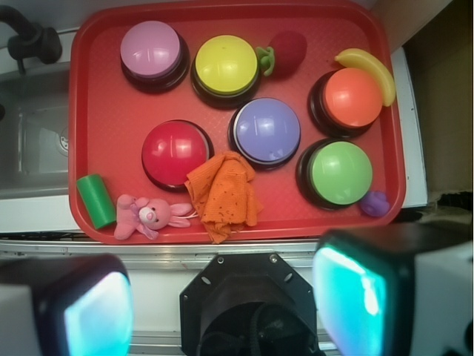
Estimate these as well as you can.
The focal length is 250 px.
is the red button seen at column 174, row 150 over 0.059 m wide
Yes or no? Yes
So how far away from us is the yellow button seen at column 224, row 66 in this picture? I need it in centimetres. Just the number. 27.4
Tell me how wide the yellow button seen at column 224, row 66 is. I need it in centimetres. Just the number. 7.2
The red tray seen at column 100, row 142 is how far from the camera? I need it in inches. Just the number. 11.9
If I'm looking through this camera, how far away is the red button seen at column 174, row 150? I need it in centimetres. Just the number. 27.2
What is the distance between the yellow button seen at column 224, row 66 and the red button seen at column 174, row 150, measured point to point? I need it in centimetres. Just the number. 11.1
